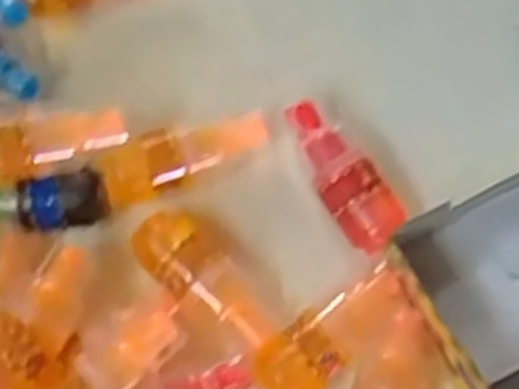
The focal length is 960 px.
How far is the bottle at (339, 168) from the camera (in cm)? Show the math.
Endpoints: (291, 105), (389, 246)
Real size ≈ 7.9 cm
Size in the image = √((389 - 291)² + (246 - 105)²) = 172 px
Distance from the camera = focal length × real size / size in the image = 960 × 7.9 / 172 = 44.1 cm
